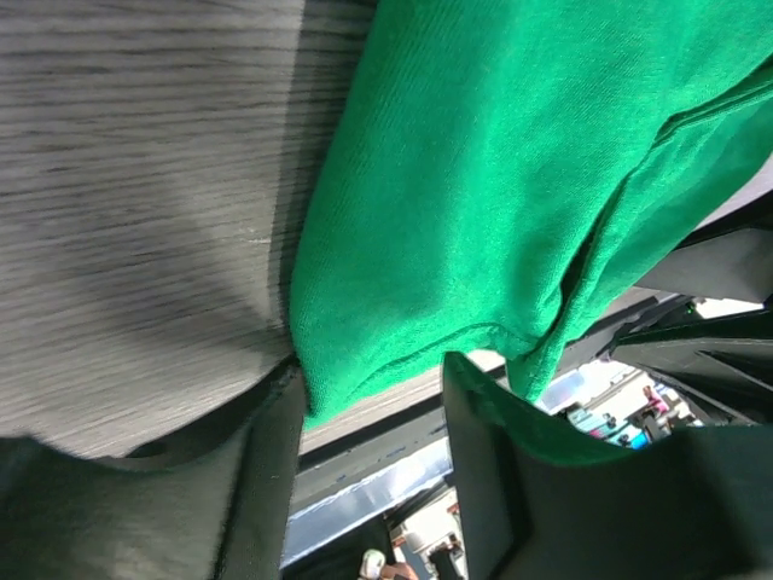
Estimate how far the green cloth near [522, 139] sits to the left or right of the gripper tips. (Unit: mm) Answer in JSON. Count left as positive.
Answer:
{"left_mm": -32}
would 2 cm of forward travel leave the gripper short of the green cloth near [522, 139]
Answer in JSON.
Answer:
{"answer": false}
